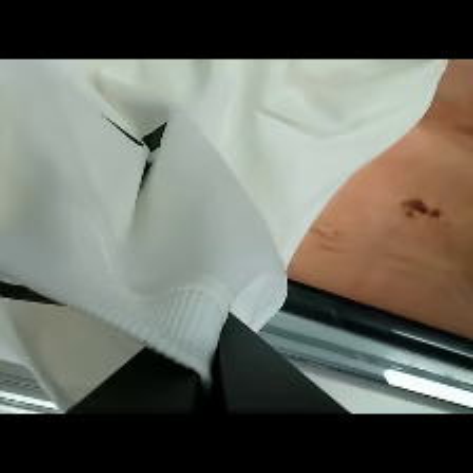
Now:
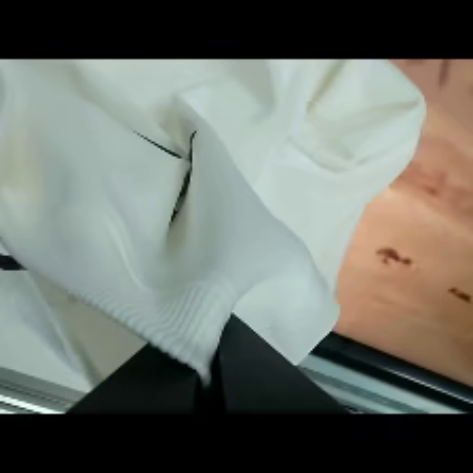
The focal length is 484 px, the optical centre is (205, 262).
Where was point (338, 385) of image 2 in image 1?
[362, 360]
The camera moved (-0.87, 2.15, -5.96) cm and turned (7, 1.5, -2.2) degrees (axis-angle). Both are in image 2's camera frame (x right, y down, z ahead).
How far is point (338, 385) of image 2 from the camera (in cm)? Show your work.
In image 1: (362, 360)
Lens distortion: small
Without the rotation = (362, 360) rotated by (-7, -1.5, 2.2) degrees = (348, 428)
Parallax in y = 428 − 385 = 43 px
Pixels from centre = 428 − 262 = 166 px
Depth = (focal length × move down − pixels from centre × move ahead) / parallax = (484 × 2.15 − 166 × (-5.96)) / 43 = (1040.6 − (-989.36)) / 43 = 2029.96 / 43 = 47.2 cm
